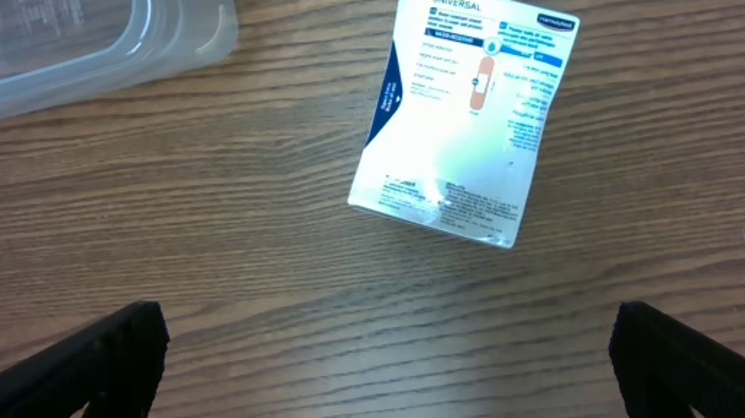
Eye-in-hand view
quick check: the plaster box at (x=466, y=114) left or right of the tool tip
I'm going with right.
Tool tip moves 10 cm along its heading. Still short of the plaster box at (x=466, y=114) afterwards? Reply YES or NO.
YES.
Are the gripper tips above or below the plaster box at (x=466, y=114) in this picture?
The gripper tips appear below the plaster box at (x=466, y=114) in the picture.
